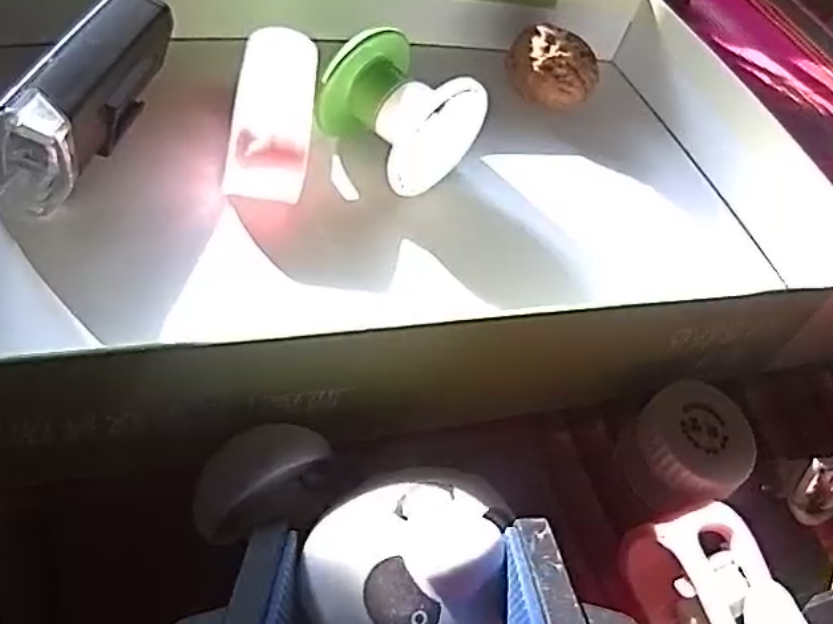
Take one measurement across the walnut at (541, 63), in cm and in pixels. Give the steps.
Physical size ~ 3.0 cm
Edge pixels: (510, 51), (597, 85)
Size in pixels = sqrt((597 - 510)**2 + (85 - 51)**2) = 93 px
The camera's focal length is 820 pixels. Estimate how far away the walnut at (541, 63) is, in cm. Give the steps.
Distance = focal length * physical size / size in pixels = 820 * 3.0 / 93 = 26.5 cm
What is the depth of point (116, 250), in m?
0.172
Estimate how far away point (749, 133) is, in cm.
23.8
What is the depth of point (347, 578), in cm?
11.5
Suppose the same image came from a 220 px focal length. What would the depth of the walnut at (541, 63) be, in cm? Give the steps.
Distance = focal length * physical size / size in pixels = 220 * 3.0 / 93 = 7.1 cm
